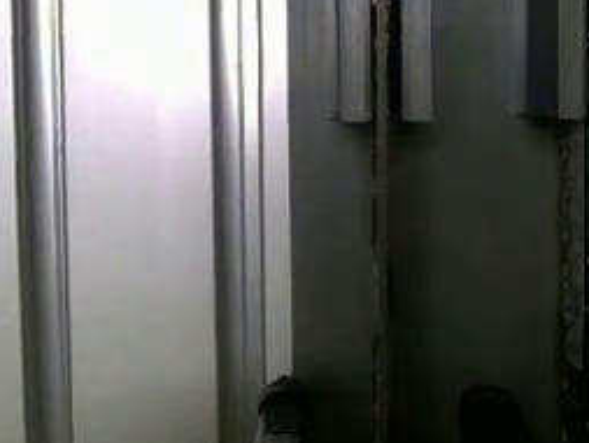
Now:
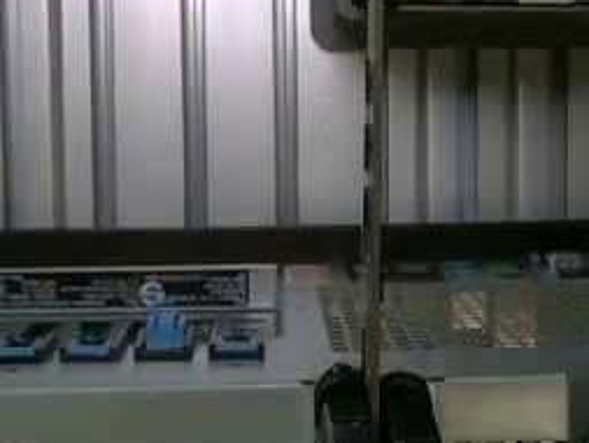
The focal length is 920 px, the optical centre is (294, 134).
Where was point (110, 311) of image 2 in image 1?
out of view
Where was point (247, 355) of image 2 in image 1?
out of view
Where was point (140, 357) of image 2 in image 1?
out of view
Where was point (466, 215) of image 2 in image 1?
out of view
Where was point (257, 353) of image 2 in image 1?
out of view
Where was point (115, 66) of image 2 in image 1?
out of view
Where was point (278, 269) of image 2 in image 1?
out of view
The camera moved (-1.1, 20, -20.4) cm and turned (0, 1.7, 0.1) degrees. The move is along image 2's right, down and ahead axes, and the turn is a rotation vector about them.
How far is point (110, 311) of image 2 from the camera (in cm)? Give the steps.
In image 1: out of view, so can't triangulate
Depth ≈ 38.1 cm
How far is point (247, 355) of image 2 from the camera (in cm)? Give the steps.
In image 1: out of view, so can't triangulate
Depth ≈ 25.0 cm
